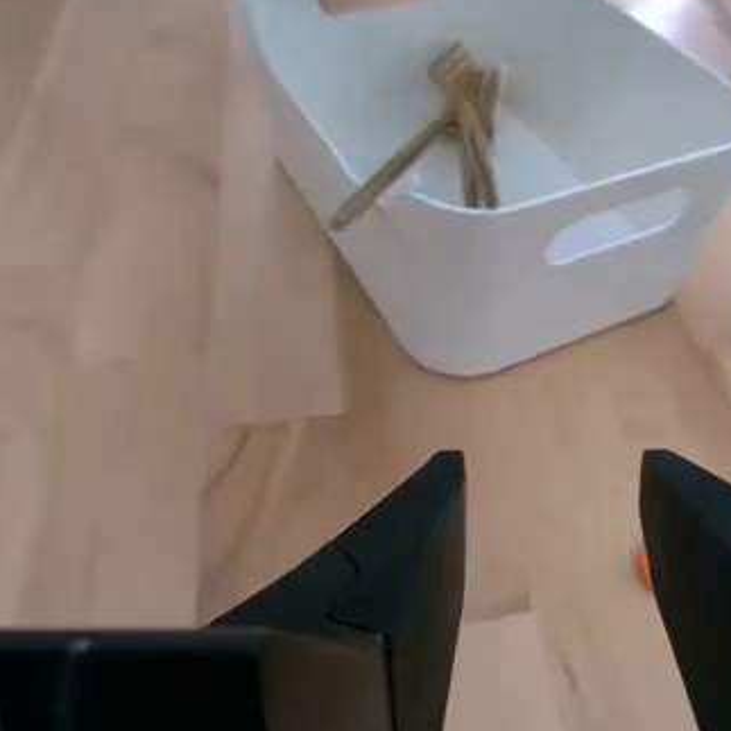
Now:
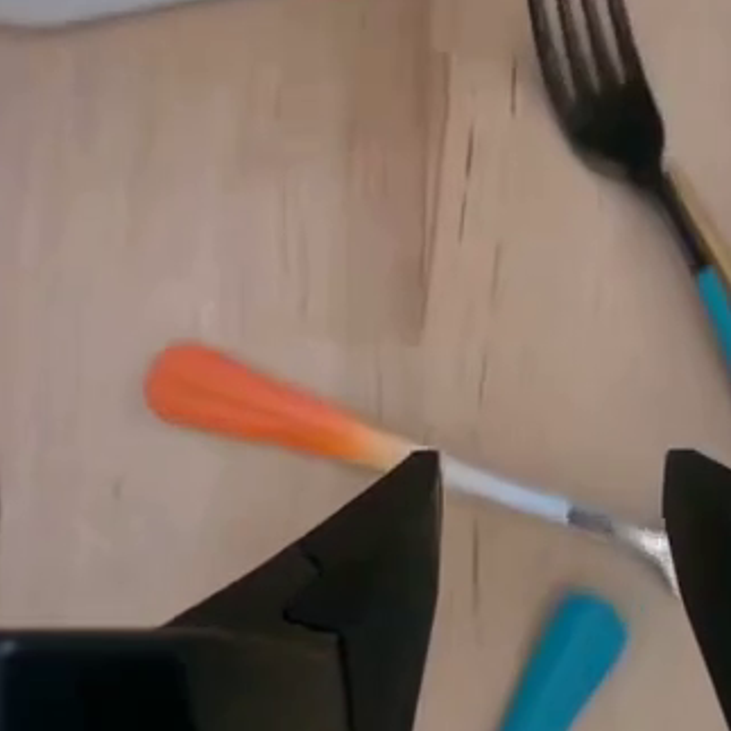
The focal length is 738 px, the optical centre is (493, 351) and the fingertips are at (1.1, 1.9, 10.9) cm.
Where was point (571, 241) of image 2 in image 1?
out of view
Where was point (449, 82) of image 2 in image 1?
[719, 362]
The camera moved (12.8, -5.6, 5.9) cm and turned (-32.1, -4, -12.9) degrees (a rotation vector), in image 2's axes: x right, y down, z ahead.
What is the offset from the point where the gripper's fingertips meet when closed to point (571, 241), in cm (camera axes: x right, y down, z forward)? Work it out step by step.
Match in image 1: out of view, so can't triangulate
Depth by eye: about 17.6 cm
Right of the camera = (x - centre x) * depth / focal length = (571 - 493) * 17.6 / 738 = 1.9 cm
Down from the camera = (y - centre y) * depth / focal length = (241 - 351) * 17.6 / 738 = -2.6 cm
Offset = (right, down, depth) - fingertips = (1.9, -2.6, 17.6) - (1.1, 1.9, 10.9) = (0.8, -4.5, 6.7) cm
Is that point where the fingertips would close? no
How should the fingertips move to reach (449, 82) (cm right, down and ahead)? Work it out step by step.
Match in image 1: (719, 362)
Lens distortion: small
With the camera's turn undone = (719, 362) rotated by (32.1, 4, 12.9) degrees = (858, -27)
Disparity in x = 858 - 449 = 409 px
Pixels from centre = 858 - 493 = 365 px
Depth = (focal length * move right - pixels from centre * move ahead) / disparity = (738 * 12.8 - 365 * 5.9) / 409 = (9446.4 - 2153.5) / 409 = 7292.9 / 409 = 17.8 cm
Right of the camera = (x - centre x) * depth / focal length = (449 - 493) * 17.8 / 738 = -1.1 cm
Down from the camera = (y - centre y) * depth / focal length = (82 - 351) * 17.8 / 738 = -6.5 cm
Offset = (right, down, depth) - fingertips = (-1.1, -6.5, 17.8) - (1.1, 1.9, 10.9) = (-2.2, -8.4, 6.9) cm
Is that point where the fingertips would close? no
